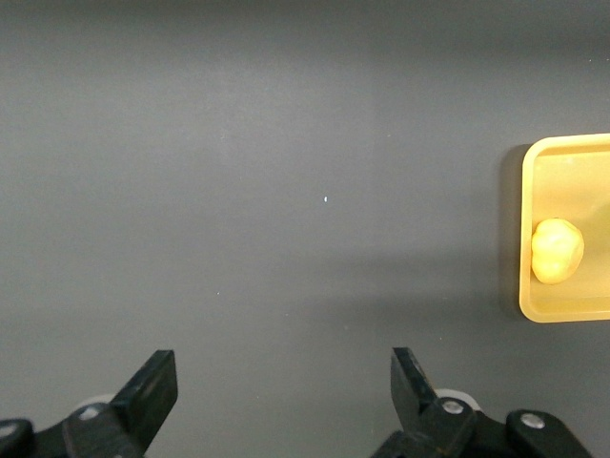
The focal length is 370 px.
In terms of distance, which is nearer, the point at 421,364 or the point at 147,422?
the point at 147,422

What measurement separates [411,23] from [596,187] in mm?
350

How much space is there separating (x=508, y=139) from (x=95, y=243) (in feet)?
2.063

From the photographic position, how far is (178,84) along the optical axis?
520mm

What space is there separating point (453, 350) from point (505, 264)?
15.5cm

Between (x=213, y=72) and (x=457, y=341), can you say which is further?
(x=457, y=341)

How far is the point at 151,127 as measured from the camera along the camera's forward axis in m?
0.531

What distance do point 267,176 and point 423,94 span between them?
24.8 centimetres

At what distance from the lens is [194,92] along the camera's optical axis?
0.521 meters

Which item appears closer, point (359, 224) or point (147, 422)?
point (147, 422)

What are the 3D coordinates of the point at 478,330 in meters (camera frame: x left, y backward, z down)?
(-0.265, -0.569, 0.151)

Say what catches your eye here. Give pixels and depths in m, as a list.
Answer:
- potato [556, 251]: 0.491 m

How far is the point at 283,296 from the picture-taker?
568 mm

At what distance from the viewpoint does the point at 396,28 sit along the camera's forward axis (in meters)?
0.500

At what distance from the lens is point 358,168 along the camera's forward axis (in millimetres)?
533

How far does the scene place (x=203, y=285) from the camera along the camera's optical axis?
1.868 ft

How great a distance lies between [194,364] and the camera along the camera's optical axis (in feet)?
1.945

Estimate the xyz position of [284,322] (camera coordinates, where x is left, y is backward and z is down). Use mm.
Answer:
(37, -576, 140)
